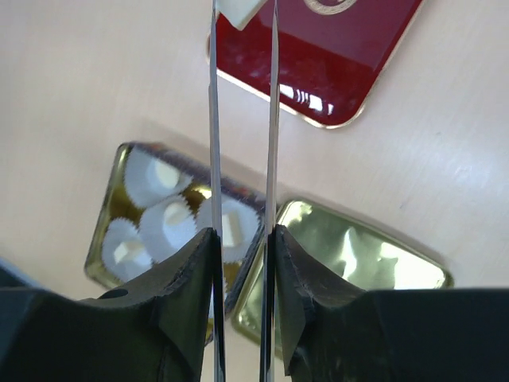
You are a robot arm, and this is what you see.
What about the long metal tweezers at pixel (218,298), within 0.08 meters of the jaw tips? Write 1 for yes and 0 for no.
1
